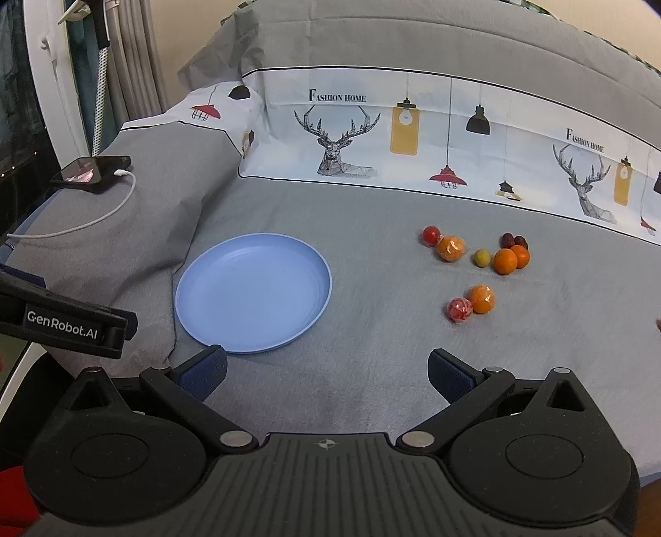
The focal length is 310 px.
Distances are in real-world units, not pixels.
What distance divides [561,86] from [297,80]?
2.059ft

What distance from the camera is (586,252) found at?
1.422ft

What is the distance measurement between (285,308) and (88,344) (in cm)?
26.6

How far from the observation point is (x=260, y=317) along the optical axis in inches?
14.40

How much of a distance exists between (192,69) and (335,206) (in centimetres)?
62.7

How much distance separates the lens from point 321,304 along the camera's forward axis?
1.189 ft

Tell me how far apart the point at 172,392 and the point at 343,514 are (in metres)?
0.06

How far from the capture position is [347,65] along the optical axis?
568 mm

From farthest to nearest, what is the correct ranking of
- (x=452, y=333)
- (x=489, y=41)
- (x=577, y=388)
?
(x=489, y=41), (x=452, y=333), (x=577, y=388)

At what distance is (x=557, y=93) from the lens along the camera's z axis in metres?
0.47

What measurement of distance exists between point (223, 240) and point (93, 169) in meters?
0.25

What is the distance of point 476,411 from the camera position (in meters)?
0.07

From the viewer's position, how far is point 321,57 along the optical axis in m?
0.57

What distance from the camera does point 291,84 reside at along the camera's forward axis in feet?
1.99

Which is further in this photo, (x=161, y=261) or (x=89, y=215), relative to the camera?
(x=161, y=261)

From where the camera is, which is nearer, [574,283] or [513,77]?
[574,283]

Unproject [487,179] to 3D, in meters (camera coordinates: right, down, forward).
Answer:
(0.347, -0.212, 0.589)

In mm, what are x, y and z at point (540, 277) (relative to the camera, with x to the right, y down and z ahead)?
(329, 1, 401)

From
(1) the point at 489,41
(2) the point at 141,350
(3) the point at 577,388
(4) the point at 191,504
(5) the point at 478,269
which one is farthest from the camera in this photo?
(1) the point at 489,41

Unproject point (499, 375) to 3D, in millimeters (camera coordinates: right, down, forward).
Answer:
(54, 31, 83)

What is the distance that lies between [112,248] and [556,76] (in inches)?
35.51

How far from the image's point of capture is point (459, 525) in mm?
33

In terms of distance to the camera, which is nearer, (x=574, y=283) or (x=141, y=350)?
(x=141, y=350)
